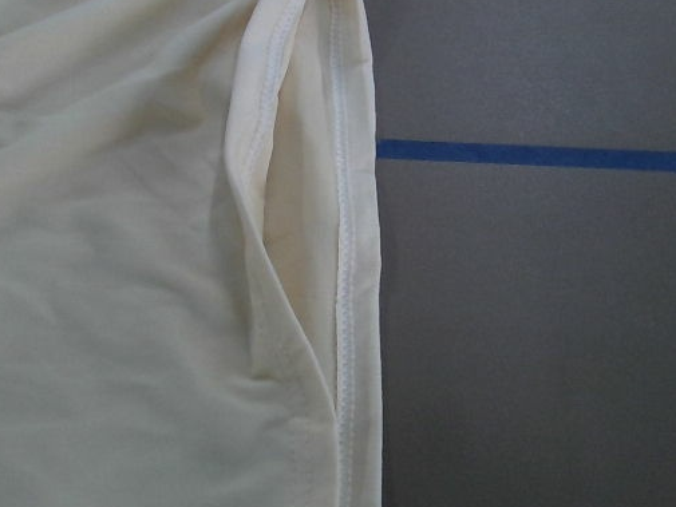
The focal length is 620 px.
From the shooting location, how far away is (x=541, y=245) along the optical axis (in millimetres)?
268

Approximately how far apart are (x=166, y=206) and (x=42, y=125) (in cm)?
7.0

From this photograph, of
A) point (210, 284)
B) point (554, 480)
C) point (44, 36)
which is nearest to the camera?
point (554, 480)

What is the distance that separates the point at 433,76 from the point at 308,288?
12.3 cm

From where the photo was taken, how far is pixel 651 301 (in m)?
0.259

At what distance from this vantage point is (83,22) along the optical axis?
11.31 inches

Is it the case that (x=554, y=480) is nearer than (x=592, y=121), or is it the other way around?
(x=554, y=480)

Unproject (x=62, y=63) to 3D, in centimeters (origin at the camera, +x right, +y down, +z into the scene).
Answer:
(-12.9, -8.9, 28.7)

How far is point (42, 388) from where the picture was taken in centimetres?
24.6

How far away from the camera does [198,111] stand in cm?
29.4

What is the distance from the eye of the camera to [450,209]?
27.6cm

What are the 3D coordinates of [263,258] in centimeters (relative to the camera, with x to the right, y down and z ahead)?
(-3.2, 0.2, 26.3)

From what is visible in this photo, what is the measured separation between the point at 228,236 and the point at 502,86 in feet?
0.484

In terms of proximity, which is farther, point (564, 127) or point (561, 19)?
point (561, 19)

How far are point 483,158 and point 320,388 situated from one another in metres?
0.128

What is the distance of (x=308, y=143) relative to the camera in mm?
277

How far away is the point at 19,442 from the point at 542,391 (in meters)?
0.207

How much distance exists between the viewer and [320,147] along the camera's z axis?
0.276m

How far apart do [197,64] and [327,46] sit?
64mm

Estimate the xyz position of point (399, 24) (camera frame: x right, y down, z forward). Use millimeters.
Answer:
(31, -114, 310)

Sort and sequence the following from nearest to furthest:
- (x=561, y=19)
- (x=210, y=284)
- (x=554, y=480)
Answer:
(x=554, y=480)
(x=210, y=284)
(x=561, y=19)

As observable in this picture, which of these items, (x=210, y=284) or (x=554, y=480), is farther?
(x=210, y=284)

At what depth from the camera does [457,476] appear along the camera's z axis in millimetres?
239
